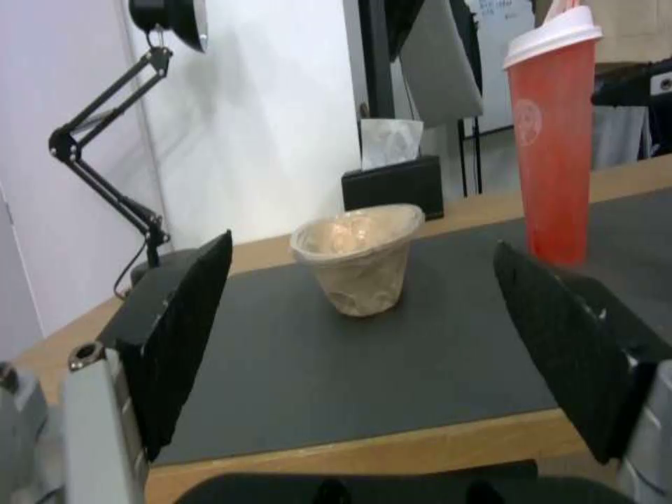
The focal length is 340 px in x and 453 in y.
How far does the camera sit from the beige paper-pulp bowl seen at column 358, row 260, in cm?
30.1
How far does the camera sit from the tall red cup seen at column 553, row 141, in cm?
34.0
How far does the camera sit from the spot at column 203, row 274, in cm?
10.4
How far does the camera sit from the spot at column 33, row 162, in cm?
86.6
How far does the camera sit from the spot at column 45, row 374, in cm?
41.3
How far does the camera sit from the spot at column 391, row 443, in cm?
22.2
